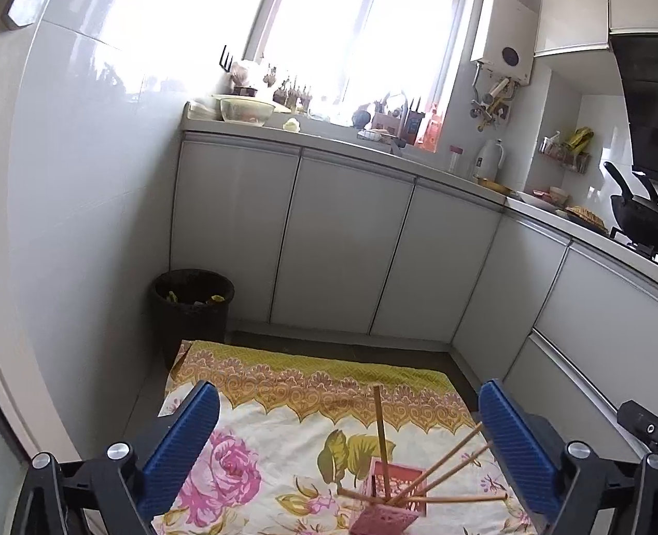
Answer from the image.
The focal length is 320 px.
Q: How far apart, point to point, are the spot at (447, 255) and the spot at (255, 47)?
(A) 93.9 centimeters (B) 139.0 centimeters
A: B
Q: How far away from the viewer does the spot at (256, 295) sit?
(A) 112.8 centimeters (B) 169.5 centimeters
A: A
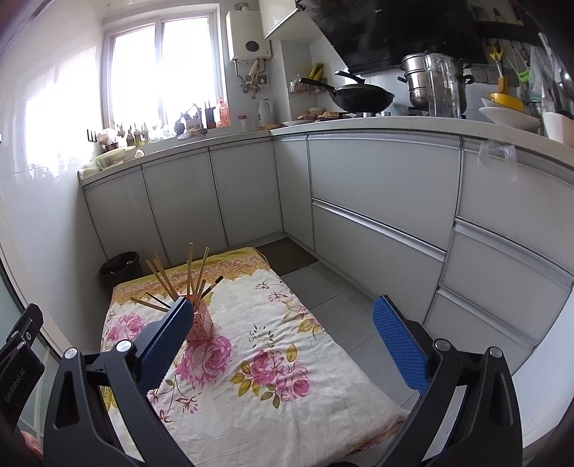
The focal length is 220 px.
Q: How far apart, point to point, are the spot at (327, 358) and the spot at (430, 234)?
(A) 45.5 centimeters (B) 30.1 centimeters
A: A
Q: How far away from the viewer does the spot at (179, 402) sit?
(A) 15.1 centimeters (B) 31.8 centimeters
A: B
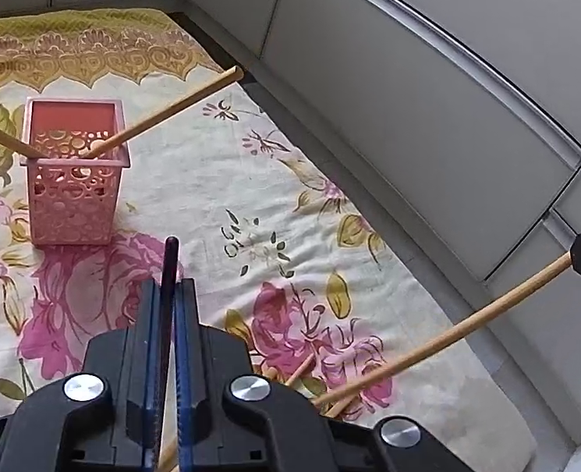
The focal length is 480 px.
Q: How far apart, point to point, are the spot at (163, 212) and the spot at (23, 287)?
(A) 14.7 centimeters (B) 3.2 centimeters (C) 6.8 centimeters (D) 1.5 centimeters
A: A
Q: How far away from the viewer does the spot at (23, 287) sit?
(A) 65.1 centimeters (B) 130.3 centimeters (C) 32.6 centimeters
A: C
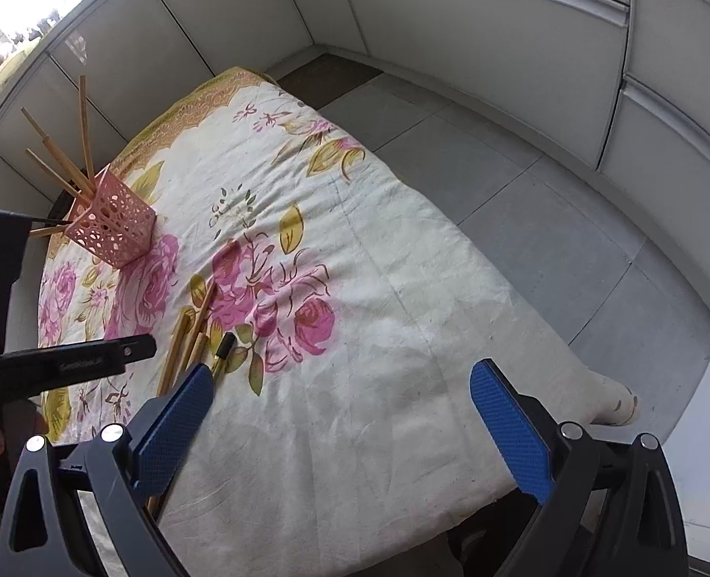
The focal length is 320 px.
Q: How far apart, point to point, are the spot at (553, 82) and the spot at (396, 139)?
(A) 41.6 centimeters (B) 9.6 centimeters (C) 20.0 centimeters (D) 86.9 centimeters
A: A
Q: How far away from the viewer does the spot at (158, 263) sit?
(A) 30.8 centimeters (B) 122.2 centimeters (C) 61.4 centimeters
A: A
